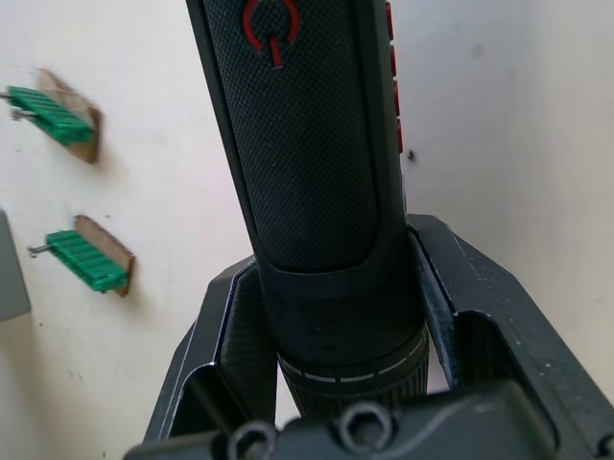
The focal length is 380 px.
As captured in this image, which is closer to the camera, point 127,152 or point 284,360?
point 284,360

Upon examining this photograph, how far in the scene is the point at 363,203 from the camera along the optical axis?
0.064 metres

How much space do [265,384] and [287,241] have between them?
0.030 metres

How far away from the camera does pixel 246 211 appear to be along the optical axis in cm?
6.9

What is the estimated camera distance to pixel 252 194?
0.066 meters

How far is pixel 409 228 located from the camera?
0.082 m

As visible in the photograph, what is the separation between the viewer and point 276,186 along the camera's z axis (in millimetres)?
64

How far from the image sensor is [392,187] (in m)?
0.066

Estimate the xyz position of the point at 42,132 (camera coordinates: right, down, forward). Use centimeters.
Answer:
(-13.3, -4.7, 18.5)

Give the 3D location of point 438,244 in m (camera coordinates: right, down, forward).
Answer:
(0.026, 0.004, 0.074)

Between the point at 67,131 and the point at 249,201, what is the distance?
140mm

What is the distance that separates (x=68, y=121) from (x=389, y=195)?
0.160 metres

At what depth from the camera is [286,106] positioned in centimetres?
5.9

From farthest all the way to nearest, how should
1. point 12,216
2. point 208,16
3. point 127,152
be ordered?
1. point 12,216
2. point 127,152
3. point 208,16

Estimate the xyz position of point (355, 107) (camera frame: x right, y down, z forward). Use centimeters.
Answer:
(0.7, -1.9, 5.9)

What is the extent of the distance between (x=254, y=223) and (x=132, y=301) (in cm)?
13.5

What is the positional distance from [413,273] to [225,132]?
1.79 inches

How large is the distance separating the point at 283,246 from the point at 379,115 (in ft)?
0.092

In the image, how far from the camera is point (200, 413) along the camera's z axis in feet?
0.202

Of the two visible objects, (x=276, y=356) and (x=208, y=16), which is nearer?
(x=208, y=16)

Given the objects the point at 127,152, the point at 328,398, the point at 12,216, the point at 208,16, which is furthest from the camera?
the point at 12,216

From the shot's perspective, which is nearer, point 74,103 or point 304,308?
point 304,308

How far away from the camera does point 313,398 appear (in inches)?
3.13
